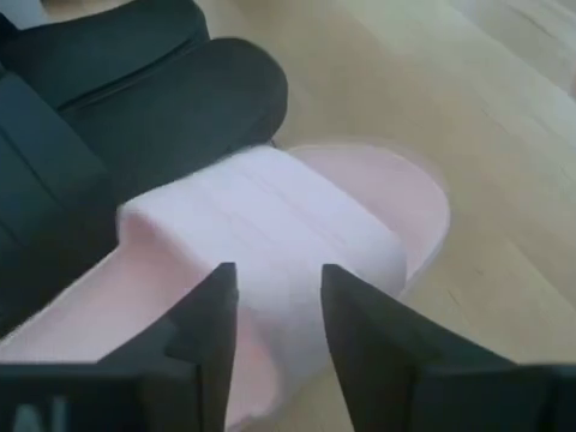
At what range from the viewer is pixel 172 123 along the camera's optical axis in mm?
202

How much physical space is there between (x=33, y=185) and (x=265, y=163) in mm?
97

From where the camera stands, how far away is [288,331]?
13.1 centimetres

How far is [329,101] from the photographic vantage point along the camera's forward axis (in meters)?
0.322

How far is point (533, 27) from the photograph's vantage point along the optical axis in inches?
15.27

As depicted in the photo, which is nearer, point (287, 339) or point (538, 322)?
point (287, 339)

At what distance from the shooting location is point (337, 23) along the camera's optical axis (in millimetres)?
378

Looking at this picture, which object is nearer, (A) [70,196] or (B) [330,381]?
(A) [70,196]

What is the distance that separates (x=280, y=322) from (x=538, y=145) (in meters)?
0.271

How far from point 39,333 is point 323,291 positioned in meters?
0.137

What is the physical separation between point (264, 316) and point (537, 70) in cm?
35.1

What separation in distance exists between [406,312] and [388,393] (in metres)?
0.015

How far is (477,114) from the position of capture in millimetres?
322

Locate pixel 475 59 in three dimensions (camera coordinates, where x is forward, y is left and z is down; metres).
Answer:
(0.358, -0.163, -0.137)

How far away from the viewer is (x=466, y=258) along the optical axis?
25.3cm

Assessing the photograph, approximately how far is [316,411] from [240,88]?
0.174 m

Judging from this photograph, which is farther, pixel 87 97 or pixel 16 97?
pixel 87 97

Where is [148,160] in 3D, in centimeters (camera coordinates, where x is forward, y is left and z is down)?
(18.9, 7.0, -2.8)

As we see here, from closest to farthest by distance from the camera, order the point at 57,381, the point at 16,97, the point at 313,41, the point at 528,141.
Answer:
the point at 57,381
the point at 16,97
the point at 528,141
the point at 313,41

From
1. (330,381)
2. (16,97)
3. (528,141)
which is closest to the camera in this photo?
(16,97)

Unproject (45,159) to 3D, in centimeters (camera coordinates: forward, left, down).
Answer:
(14.8, 9.7, -2.3)

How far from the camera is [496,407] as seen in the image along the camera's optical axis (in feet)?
0.156

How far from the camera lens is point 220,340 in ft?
0.224
